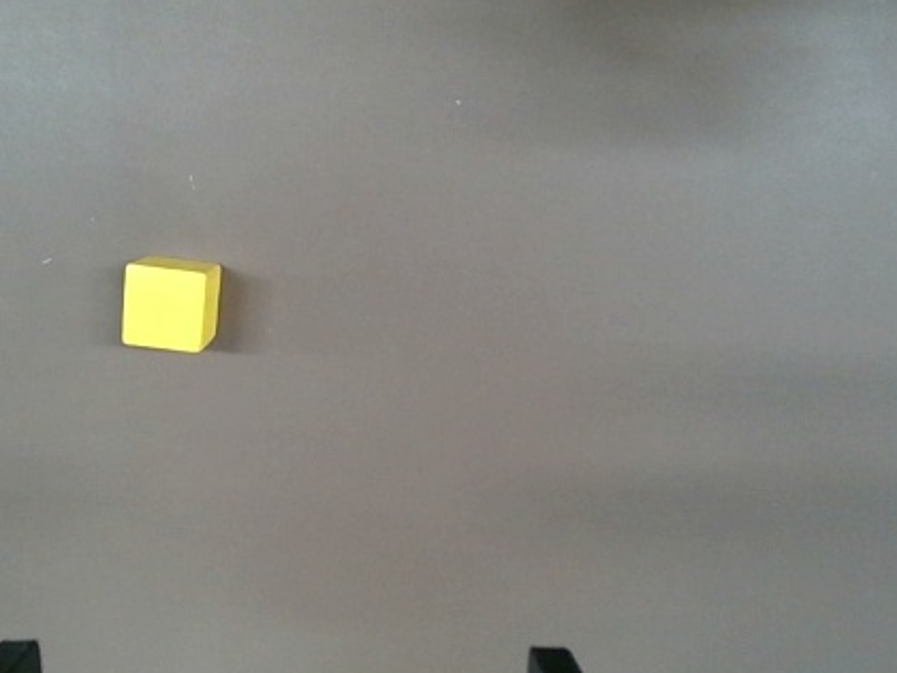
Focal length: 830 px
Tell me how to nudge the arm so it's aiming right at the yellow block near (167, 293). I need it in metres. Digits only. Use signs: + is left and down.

+0.093, -0.064

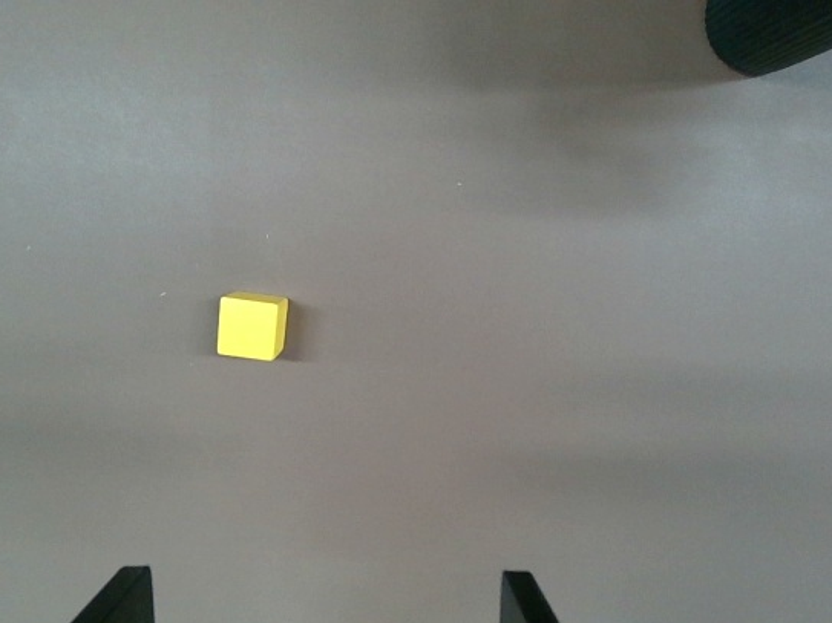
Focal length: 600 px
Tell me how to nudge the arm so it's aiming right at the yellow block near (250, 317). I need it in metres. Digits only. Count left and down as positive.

+0.087, -0.064

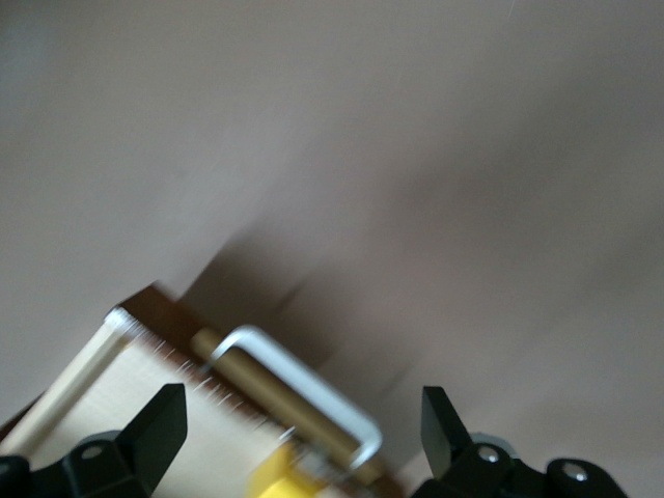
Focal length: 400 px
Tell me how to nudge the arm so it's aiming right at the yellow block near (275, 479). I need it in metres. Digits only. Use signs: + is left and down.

+0.039, +0.158

